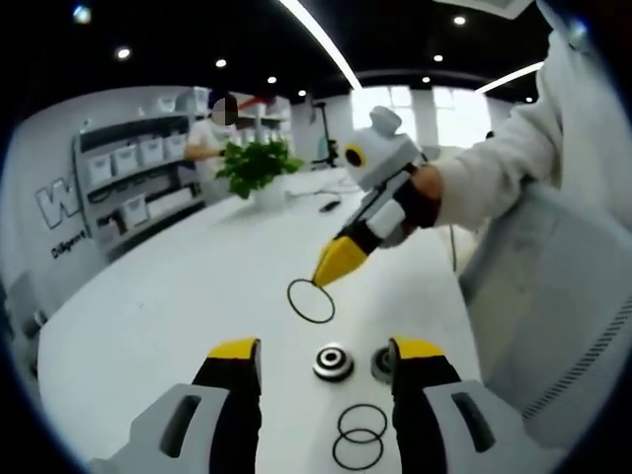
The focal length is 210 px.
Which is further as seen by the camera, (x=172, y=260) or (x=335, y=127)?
(x=335, y=127)

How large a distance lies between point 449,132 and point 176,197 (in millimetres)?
5585

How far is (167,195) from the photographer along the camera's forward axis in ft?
6.48

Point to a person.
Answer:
(212, 133)

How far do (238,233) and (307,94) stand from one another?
4.94 metres

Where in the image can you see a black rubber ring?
(292, 298)

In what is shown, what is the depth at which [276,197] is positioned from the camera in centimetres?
83.7

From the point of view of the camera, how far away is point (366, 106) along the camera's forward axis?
169.23 inches

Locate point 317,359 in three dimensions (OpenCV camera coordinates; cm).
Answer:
(-0.5, 11.9, 19.1)

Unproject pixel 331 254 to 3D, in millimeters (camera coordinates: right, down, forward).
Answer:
(8, 9, 172)

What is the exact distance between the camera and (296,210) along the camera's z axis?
0.75m

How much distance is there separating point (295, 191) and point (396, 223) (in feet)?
3.22

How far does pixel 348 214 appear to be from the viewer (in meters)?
0.64

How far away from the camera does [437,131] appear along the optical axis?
398.8 cm

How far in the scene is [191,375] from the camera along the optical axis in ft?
0.62

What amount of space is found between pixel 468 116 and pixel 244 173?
5.51 meters

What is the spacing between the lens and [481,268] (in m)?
0.26

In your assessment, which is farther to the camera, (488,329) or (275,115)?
(275,115)

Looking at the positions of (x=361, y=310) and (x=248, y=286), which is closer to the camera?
(x=361, y=310)
